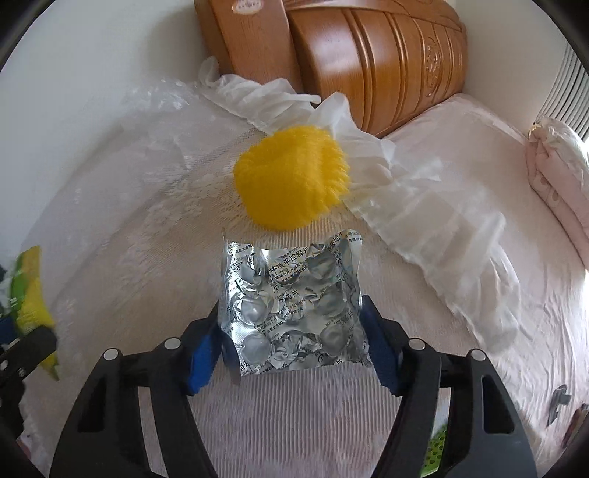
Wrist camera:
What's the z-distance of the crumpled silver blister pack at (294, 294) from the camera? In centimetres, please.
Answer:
9.8
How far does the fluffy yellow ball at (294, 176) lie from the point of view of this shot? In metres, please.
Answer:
0.129
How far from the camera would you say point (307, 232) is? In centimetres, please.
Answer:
15.9
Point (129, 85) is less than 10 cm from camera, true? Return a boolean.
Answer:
false
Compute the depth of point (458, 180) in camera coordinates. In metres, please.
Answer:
0.564
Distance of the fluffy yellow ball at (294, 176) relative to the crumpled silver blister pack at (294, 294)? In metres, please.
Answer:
0.069
